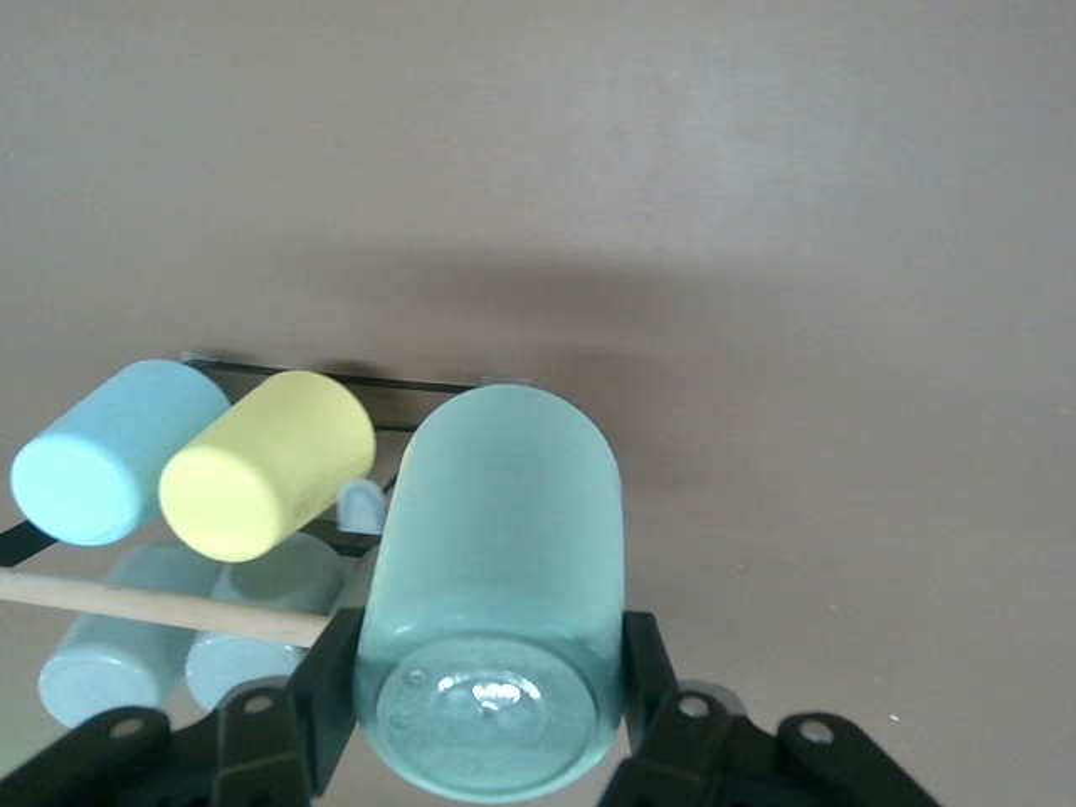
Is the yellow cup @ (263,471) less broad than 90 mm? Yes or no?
yes
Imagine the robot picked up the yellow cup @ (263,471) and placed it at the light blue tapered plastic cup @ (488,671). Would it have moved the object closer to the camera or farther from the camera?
closer
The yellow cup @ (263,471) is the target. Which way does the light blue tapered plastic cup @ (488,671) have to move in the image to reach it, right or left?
left
